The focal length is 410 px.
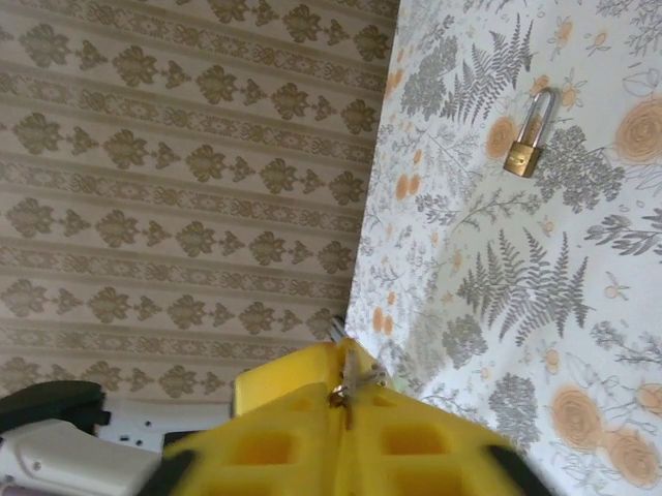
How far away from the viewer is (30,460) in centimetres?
28.5

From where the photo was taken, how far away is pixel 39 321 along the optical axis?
70.8 cm

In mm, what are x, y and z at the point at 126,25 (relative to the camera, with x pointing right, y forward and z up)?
(-350, 674, 376)

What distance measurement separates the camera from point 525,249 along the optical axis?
1.113 ft

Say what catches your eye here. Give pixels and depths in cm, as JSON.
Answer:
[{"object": "brass padlock", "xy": [525, 145], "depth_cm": 34.0}]

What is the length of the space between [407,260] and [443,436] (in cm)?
49.1

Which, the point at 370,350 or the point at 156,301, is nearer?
the point at 370,350

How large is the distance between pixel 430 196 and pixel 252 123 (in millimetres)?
400

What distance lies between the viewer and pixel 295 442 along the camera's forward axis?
0.071 meters

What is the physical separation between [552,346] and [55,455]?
14.62 inches

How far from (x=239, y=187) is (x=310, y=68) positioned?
0.262 meters

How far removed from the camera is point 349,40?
769 millimetres

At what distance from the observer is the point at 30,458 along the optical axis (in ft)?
0.937

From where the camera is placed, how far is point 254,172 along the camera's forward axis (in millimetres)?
763

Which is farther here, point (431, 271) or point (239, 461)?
point (431, 271)

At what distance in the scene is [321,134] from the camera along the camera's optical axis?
0.783 m

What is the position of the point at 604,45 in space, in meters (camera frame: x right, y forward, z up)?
(0.195, 0.288, 0.146)
